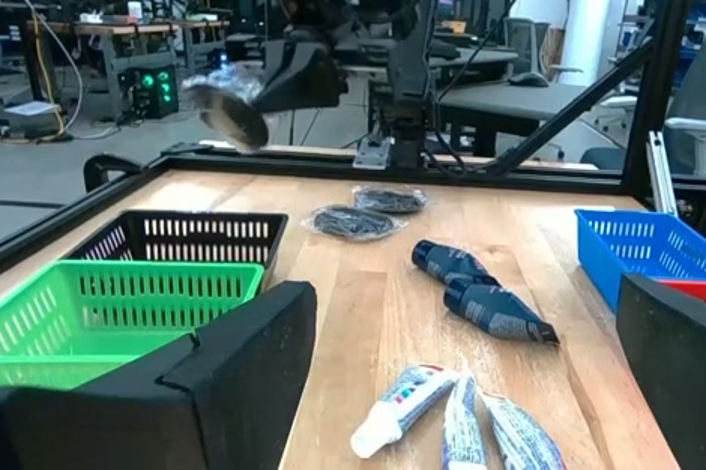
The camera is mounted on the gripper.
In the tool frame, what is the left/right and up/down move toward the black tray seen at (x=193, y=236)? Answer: Shift 226 mm left and 129 mm down.
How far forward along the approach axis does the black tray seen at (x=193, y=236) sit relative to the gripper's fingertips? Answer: 323 mm more.
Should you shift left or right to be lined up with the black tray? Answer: That's left.
